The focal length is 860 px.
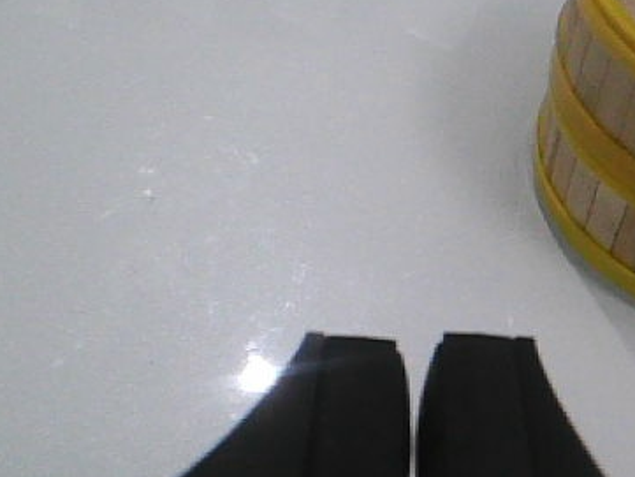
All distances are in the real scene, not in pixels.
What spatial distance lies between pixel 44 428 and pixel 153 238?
103mm

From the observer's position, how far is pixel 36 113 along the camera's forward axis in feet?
1.599

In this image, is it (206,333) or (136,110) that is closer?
(206,333)

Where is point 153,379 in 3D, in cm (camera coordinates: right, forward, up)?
(-6.8, 37.7, -5.9)

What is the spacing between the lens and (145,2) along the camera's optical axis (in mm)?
555

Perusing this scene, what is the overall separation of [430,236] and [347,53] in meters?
0.152

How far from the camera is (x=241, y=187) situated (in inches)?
17.69

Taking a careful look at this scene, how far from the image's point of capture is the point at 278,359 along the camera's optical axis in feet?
1.253

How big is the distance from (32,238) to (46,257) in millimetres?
15

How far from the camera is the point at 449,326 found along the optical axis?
15.39 inches

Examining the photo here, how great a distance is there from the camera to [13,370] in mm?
382

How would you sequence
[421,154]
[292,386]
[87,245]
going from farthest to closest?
[421,154] → [87,245] → [292,386]

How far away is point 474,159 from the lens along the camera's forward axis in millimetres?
459

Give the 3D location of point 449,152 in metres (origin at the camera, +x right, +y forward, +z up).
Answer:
(0.072, 0.463, 0.047)

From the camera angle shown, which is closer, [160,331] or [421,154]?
[160,331]

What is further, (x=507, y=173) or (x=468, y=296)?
(x=507, y=173)

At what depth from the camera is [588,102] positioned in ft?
1.209

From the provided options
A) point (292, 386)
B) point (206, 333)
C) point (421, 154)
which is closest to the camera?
point (292, 386)

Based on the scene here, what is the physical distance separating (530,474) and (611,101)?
0.299 m

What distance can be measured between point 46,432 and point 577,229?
25.0cm

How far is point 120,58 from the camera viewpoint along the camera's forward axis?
1.703 feet

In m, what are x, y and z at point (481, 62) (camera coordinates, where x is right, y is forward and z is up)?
(0.099, 0.512, 0.107)

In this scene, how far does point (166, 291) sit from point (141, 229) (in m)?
0.040
